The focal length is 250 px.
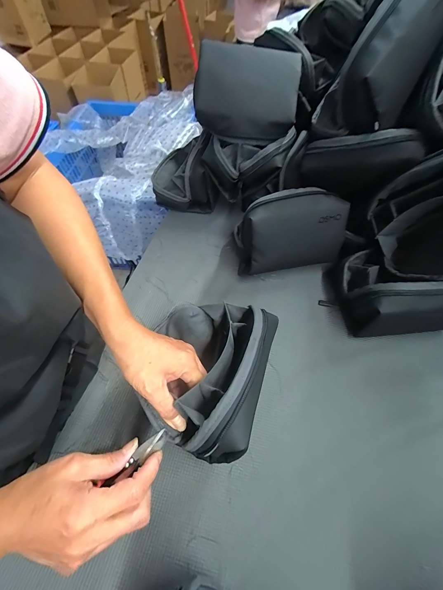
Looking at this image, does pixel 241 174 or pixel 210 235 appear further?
pixel 210 235

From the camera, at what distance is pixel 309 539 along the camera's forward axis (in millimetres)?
277

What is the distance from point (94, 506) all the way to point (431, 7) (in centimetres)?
56.8

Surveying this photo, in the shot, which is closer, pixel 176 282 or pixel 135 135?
pixel 176 282

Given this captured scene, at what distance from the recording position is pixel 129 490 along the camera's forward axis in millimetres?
194

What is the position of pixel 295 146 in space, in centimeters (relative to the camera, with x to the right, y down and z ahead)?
(13.5, -27.0, 45.2)

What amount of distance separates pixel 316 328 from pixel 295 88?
1.249 ft

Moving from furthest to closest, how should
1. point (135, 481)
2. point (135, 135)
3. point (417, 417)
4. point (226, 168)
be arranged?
point (135, 135) → point (226, 168) → point (417, 417) → point (135, 481)

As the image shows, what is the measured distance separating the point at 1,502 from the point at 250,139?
0.510 metres

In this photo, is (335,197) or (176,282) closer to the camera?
(335,197)

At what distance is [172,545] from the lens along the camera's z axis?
10.57 inches

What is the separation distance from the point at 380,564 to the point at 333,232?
1.341 ft

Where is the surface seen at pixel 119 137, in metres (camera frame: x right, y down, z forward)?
(-0.622, -0.966, 1.528)

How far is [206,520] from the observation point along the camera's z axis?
0.914 ft

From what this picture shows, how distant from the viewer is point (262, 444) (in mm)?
318

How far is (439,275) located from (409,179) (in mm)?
128

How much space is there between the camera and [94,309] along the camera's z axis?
0.243 m

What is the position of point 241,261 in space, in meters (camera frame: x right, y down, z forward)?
(0.036, -0.062, 0.453)

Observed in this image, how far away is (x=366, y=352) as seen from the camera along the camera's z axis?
380mm

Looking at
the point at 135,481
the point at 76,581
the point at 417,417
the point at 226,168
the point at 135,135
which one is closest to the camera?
the point at 135,481

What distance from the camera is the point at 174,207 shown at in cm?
53.6

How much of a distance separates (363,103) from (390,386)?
14.89 inches

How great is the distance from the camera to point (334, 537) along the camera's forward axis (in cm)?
27.9
